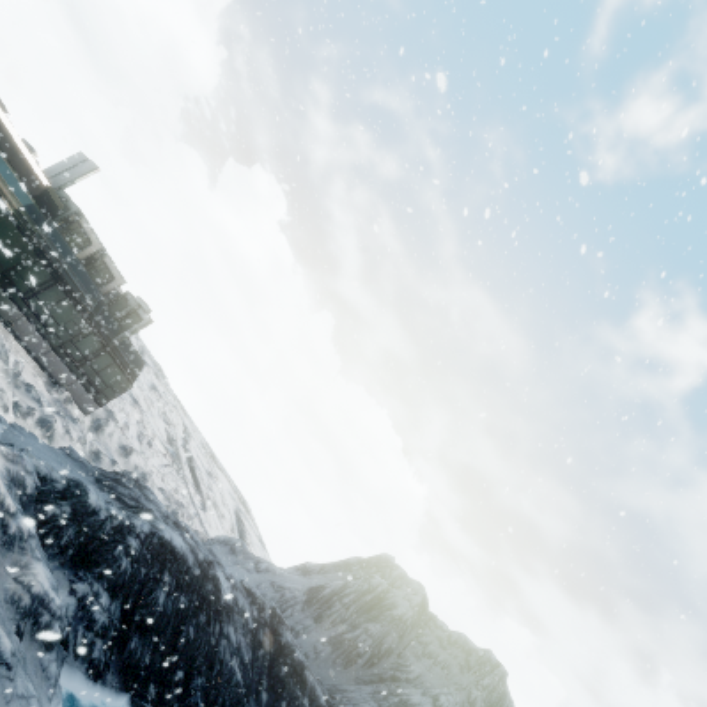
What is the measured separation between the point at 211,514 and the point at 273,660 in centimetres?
2440

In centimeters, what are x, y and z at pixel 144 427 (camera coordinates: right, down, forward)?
(-1401, 522, 3737)

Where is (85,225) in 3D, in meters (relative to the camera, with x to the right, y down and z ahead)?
(-11.08, -5.09, 23.99)

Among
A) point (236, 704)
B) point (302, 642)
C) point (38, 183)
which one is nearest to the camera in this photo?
point (236, 704)

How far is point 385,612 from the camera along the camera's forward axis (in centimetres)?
3259

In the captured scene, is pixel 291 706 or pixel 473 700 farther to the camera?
pixel 473 700

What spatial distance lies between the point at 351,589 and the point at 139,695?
2225cm

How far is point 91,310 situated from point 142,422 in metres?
16.7

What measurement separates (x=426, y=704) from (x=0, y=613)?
924 inches

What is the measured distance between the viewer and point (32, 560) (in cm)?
1031

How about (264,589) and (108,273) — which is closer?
(108,273)

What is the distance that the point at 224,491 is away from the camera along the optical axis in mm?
59107

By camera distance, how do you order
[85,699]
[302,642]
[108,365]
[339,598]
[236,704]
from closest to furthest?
[85,699] < [236,704] < [108,365] < [302,642] < [339,598]

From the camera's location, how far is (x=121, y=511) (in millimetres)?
15114

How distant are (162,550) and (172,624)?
2.08m

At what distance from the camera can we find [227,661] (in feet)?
57.2

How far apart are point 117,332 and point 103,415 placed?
5566mm

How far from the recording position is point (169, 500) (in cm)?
3215

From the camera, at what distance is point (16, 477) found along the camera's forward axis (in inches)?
474

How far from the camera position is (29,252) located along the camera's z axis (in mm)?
21374

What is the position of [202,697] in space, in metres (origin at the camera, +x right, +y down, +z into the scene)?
(-4.43, 10.20, 15.58)

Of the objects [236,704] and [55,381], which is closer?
[236,704]

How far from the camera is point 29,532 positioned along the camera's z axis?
10.5 m
